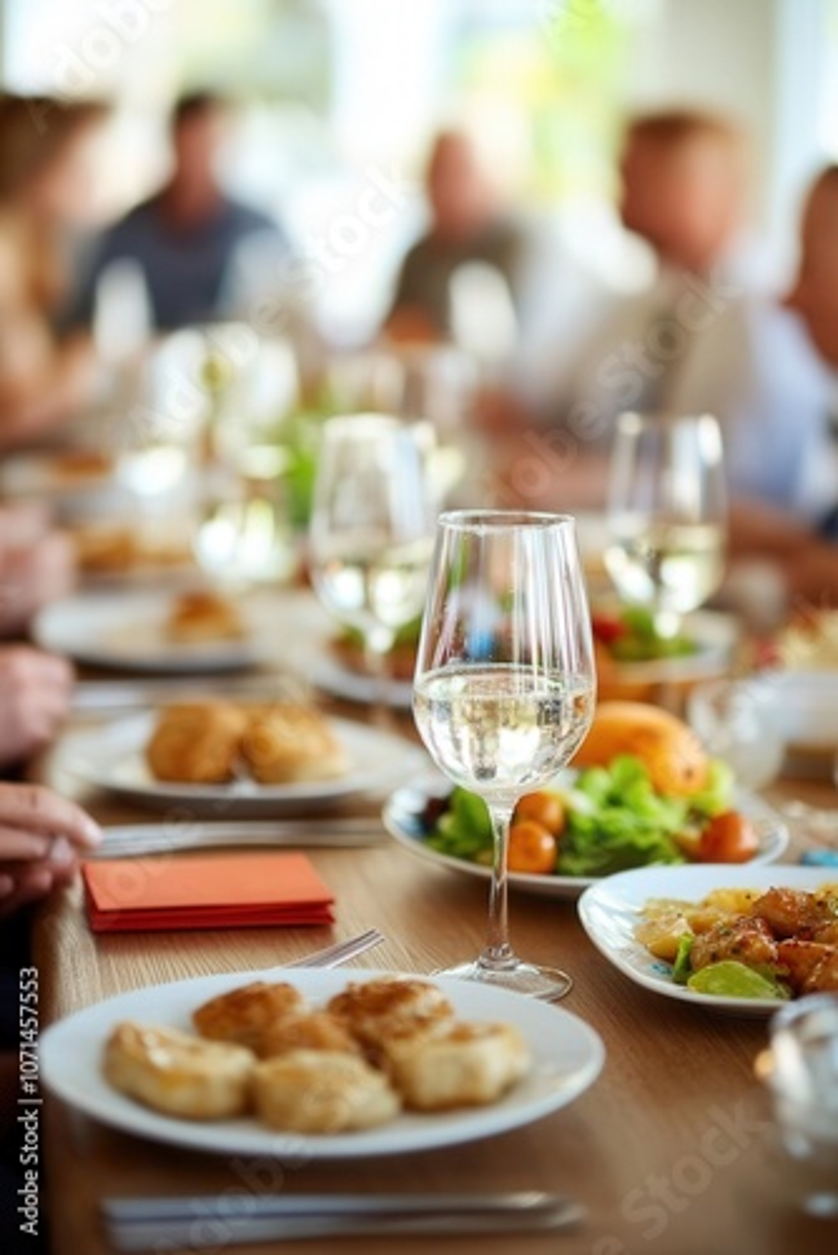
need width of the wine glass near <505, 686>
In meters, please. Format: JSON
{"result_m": 0.08}
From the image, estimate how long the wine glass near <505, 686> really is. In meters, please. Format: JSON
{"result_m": 0.23}
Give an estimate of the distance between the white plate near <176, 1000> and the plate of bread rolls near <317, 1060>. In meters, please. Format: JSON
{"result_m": 0.14}
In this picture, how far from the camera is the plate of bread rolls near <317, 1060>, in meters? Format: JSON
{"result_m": 1.31}
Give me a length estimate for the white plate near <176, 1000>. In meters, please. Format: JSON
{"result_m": 0.24}
